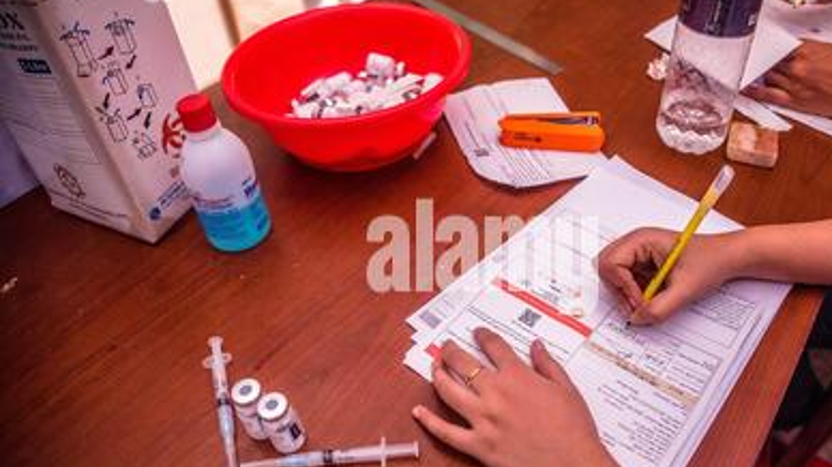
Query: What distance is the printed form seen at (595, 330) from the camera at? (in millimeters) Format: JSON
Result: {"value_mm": 612}
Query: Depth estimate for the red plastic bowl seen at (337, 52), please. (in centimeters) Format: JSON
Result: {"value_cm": 82.0}
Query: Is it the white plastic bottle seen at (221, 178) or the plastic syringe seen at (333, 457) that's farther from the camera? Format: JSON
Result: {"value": "white plastic bottle"}
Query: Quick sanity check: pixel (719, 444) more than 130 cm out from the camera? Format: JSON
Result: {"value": false}
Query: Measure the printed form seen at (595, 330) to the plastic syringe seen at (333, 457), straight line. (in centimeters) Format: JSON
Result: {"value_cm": 22.2}
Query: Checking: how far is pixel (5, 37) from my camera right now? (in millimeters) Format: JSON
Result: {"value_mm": 567}
